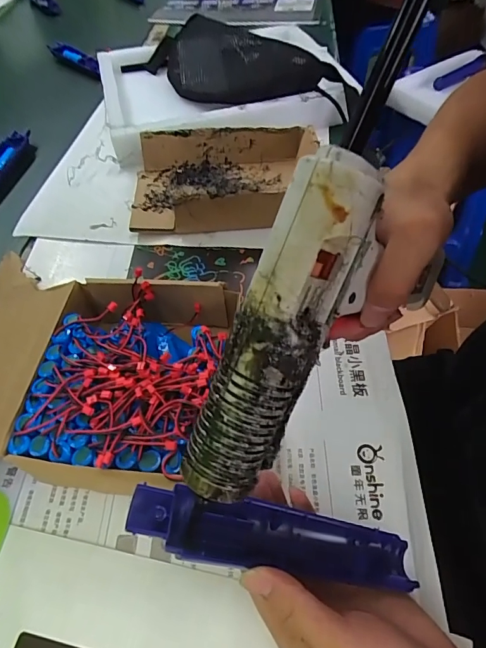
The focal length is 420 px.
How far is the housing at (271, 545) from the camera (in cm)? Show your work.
Endpoints: (125, 526), (416, 581)
True size ~ 16.9 cm
Apparent size = sqrt((416 - 125)**2 + (581 - 526)**2) = 296 px
Distance = focal length * true size / apparent size = 420 * 16.9 / 296 = 24.0 cm
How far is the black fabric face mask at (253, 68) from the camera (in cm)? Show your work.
Endpoints: (155, 48), (356, 103)
True size ~ 32.1 cm
Apparent size = sqrt((356 - 155)**2 + (103 - 48)**2) = 208 px
Distance = focal length * true size / apparent size = 420 * 32.1 / 208 = 64.8 cm
